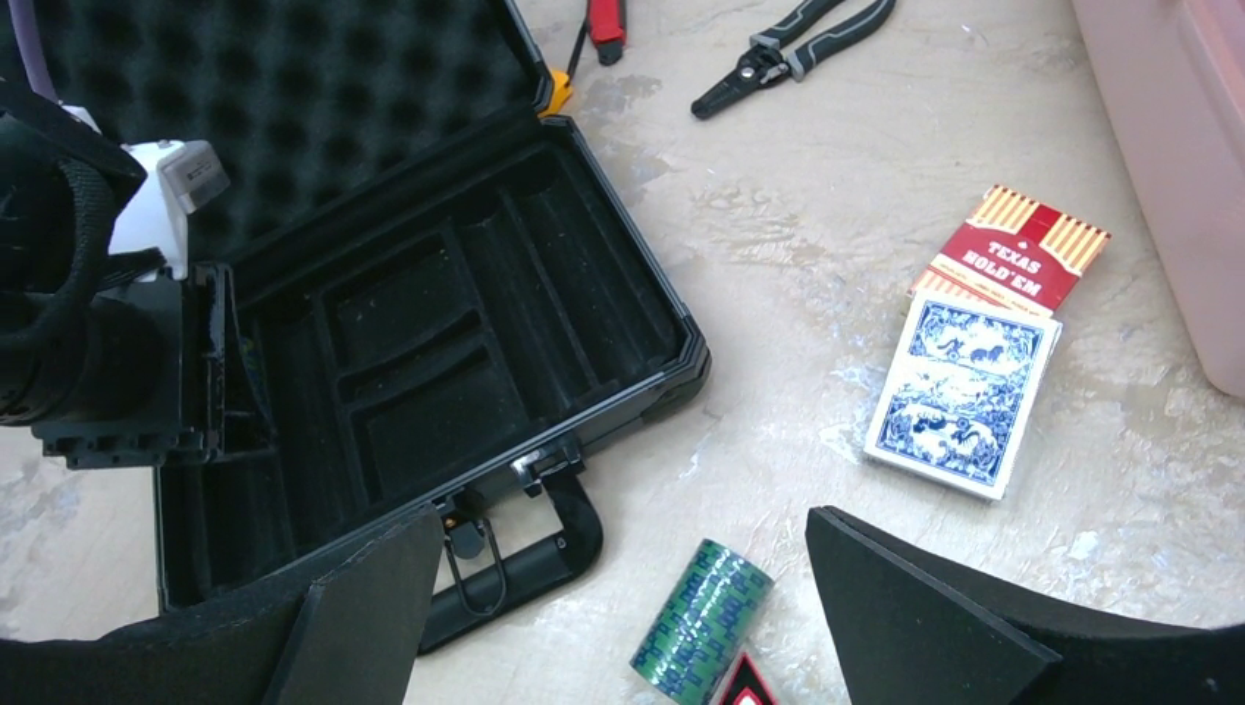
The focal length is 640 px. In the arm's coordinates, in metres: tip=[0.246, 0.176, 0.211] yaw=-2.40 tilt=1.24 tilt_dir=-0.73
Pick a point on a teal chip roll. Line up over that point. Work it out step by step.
Teal chip roll: pixel (701, 617)
Going straight down, the gripper lands at: (718, 607)
Gap right in the picture ≈ -0.008 m
Gap up in the picture ≈ -0.004 m
Picture right, in the arm's axes = (cos(yaw), sin(yaw)) = (cos(-2.40), sin(-2.40)) = (-0.737, -0.675)
Picture up, in the arm's axes = (-sin(yaw), cos(yaw)) = (0.675, -0.737)
Move = gap right × picture right + gap up × picture up = -0.008 × (-0.737, -0.675) + (-0.004) × (0.675, -0.737) = (0.003, 0.008) m
Goal = tip + move = (0.246, 0.176) + (0.003, 0.008) = (0.249, 0.184) m
Distance to move = √(0.003² + 0.008²) = 0.009 m
Already lined up (within 0.02 m)? 0.009 < 0.02, so yes
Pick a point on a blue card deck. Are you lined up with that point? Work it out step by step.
Blue card deck: pixel (962, 394)
Going straight down, the gripper lands at: (718, 607)
Gap right in the picture ≈ 0.125 m
Gap up in the picture ≈ 0.093 m
Picture right, in the arm's axes = (cos(yaw), sin(yaw)) = (cos(-2.40), sin(-2.40)) = (-0.737, -0.675)
Picture up, in the arm's axes = (-sin(yaw), cos(yaw)) = (0.675, -0.737)
Move = gap right × picture right + gap up × picture up = 0.125 × (-0.737, -0.675) + 0.093 × (0.675, -0.737) = (-0.029, -0.153) m
Goal = tip + move = (0.246, 0.176) + (-0.029, -0.153) = (0.217, 0.023) m
Distance to move = √((-0.029)² + (-0.153)²) = 0.156 m
Lined up (within 0.02 m)? 0.156 ≥ 0.02, so no
